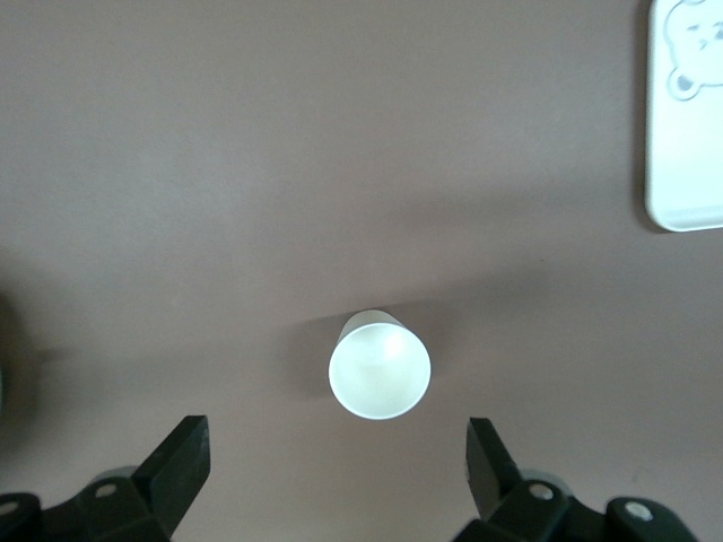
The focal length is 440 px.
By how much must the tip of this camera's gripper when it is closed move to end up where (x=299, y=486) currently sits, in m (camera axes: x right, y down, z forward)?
(-0.055, 0.148, 0.272)

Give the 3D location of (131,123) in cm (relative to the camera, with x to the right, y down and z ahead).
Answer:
(-19.8, -12.9, 36.8)

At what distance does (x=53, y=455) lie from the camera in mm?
415

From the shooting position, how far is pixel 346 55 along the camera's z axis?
369 millimetres

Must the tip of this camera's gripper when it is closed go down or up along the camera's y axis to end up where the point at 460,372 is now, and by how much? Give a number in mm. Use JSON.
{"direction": "down", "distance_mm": 31}

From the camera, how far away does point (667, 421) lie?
1.470 ft

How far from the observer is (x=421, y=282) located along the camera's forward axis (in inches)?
16.05

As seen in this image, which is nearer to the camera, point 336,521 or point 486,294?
point 486,294

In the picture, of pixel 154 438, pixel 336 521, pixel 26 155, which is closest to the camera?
pixel 26 155

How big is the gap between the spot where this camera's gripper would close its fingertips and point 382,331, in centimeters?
24.5

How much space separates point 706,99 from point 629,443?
13.33 inches

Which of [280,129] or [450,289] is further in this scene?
[450,289]

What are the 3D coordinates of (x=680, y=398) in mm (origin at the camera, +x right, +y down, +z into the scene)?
(323, 125, 444)

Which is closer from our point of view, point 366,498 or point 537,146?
point 537,146

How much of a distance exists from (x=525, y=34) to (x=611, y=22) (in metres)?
0.077

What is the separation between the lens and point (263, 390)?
0.416 m

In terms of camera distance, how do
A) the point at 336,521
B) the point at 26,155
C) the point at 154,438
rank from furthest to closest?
the point at 336,521
the point at 154,438
the point at 26,155

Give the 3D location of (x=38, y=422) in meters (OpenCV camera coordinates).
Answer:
(-0.307, 0.138, 0.408)

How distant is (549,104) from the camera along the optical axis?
38.6cm

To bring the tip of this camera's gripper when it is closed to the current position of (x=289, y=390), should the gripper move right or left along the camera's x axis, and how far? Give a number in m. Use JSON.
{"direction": "left", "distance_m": 0.062}

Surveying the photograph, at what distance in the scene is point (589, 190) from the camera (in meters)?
0.402

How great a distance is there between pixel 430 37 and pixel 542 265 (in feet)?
0.745

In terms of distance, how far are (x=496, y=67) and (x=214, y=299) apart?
12.77 inches

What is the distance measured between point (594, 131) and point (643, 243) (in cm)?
11.7

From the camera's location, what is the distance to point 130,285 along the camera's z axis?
1.285ft

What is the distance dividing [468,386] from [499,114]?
0.256 m

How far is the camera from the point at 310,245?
395mm
